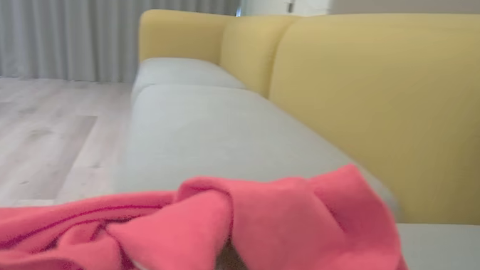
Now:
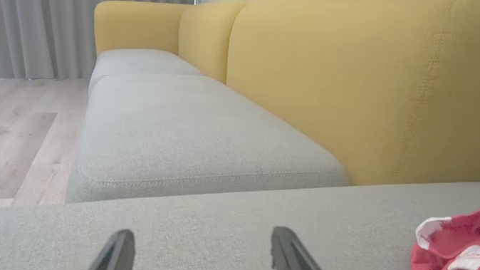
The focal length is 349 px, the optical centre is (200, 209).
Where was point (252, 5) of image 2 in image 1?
[302, 22]
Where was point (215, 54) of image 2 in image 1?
[259, 68]
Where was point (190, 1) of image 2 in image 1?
[233, 13]
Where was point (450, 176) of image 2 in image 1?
out of view
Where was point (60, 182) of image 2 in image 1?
[99, 187]
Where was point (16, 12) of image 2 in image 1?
[65, 16]
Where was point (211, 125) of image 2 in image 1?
[259, 145]
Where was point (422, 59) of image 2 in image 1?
out of view
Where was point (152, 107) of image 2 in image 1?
[199, 122]
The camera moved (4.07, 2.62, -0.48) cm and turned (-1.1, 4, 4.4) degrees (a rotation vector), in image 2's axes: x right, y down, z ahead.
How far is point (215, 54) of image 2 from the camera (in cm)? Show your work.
In image 1: (259, 68)
Lens distortion: small
Corrected for the turn = (259, 68) rotated by (1.1, -4, -4.4) degrees = (223, 58)
Shift in x = 223 - 215 = 8 px, too small to triangulate
Depth ≈ 169.4 cm
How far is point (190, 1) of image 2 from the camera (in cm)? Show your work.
In image 1: (233, 13)
Lens distortion: small
Corrected for the turn = (233, 13) rotated by (1.1, -4, -4.4) degrees = (193, 4)
Shift in x = 193 - 190 = 3 px, too small to triangulate
Depth ≈ 341.0 cm
